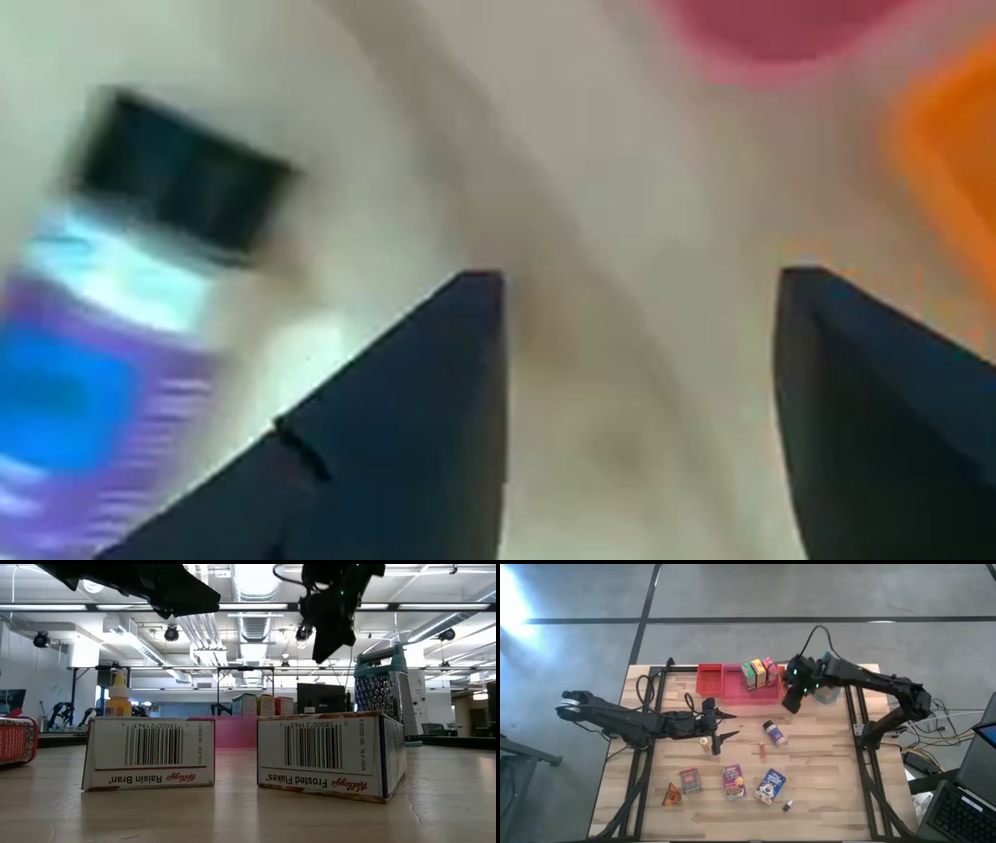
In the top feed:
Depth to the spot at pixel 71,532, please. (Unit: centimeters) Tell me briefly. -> Looks like 25.4 centimeters.
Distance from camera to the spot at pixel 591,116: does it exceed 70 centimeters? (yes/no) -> no
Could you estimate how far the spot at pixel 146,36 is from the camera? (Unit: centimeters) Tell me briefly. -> 29.3 centimeters or so.
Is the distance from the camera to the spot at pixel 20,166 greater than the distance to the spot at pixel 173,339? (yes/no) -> yes
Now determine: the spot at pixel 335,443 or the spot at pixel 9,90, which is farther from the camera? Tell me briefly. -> The spot at pixel 9,90 sits farther back.
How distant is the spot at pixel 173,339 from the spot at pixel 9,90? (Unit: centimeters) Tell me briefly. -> 8.7 centimeters or so.
